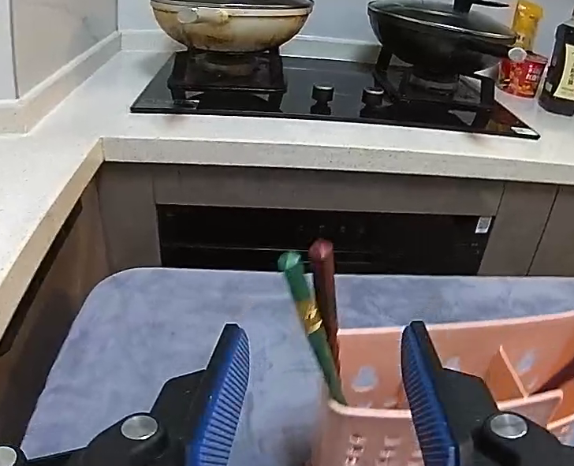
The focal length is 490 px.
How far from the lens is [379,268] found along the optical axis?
87.5 centimetres

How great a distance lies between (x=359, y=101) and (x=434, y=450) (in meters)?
0.88

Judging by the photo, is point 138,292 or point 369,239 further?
point 369,239

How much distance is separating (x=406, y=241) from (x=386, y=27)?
0.42m

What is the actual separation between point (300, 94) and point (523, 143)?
438mm

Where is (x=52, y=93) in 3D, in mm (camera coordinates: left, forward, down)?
(419, 763, -240)

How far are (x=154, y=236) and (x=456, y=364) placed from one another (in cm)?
61.6

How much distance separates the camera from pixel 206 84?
88.2 cm

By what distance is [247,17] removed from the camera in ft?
2.53

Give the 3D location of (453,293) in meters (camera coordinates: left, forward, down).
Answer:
(-0.191, 0.535, 0.072)

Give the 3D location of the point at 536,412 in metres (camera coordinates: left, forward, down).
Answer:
(-0.143, 0.243, 0.107)

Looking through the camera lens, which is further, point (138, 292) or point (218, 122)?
point (218, 122)

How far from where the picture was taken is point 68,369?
41.6cm

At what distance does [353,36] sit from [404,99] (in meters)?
0.37

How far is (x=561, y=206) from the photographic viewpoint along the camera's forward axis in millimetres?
820

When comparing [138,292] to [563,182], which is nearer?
[138,292]

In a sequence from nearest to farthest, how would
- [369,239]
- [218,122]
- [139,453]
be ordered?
[139,453] → [218,122] → [369,239]

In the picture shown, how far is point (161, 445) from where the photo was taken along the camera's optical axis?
0.08 meters

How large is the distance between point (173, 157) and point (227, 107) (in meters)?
0.15

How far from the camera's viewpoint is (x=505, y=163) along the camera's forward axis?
0.75 m

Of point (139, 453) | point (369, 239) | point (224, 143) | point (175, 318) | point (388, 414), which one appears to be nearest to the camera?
point (139, 453)

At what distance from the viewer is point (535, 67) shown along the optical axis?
1063mm

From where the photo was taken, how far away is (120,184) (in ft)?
2.45
